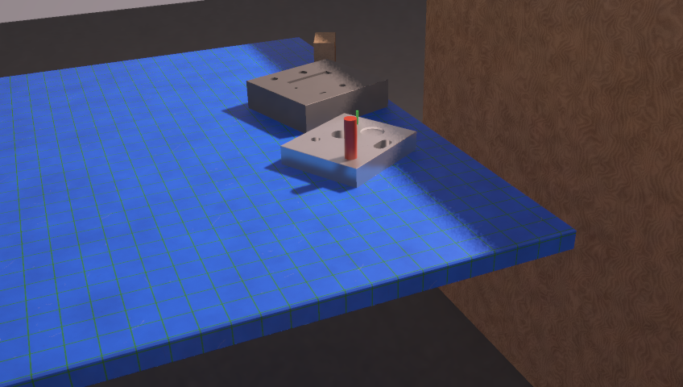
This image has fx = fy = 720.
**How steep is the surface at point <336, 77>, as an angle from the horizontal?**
Approx. 0°.

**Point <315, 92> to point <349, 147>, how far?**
Approx. 23.1 cm.

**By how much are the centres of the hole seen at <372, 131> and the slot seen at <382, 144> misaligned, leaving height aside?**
Approx. 5.0 cm.

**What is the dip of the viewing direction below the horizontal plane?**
Approx. 28°.

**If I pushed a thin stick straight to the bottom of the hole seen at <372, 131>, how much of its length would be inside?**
Approx. 0.3 cm.

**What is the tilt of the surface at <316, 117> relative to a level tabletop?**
Approx. 90°.

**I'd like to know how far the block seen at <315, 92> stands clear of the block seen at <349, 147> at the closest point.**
Approx. 2.8 cm.

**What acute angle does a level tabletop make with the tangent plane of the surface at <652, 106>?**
Approx. 90°.

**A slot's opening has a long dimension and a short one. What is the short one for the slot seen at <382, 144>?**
Approx. 1.8 cm.

